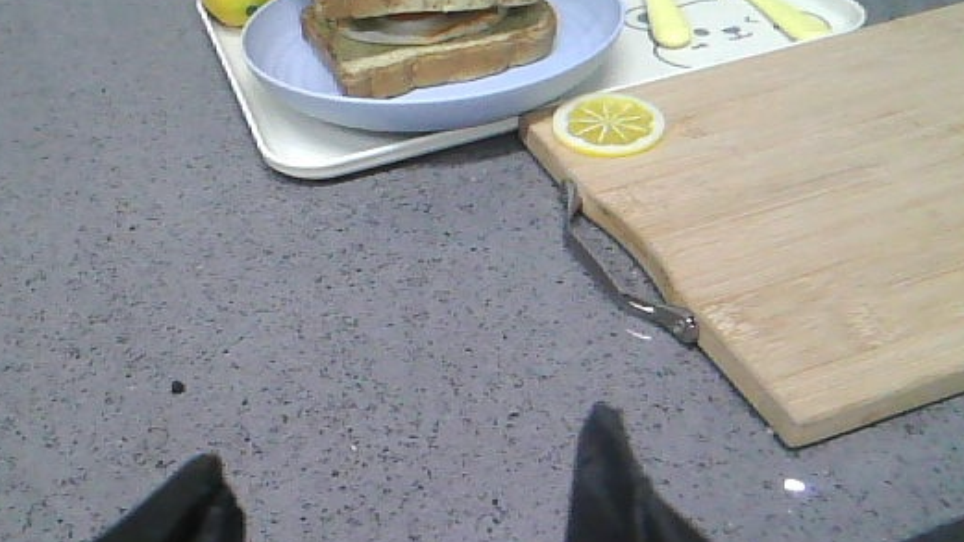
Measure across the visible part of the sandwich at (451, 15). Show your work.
Real size ≈ 15.1 cm
Edge pixels: (304, 32), (550, 4)
Size in pixels = √((550 − 304)² + (32 − 4)²) = 248 px
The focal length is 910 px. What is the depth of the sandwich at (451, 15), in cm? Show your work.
Depth = focal length × real size ÷ size in pixels = 910 × 15.1 ÷ 248 = 55.4 cm
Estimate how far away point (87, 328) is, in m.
0.413
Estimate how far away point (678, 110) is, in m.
0.484
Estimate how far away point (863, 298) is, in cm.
36.7
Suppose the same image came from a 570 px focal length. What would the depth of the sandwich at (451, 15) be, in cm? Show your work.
Depth = focal length × real size ÷ size in pixels = 570 × 15.1 ÷ 248 = 34.7 cm
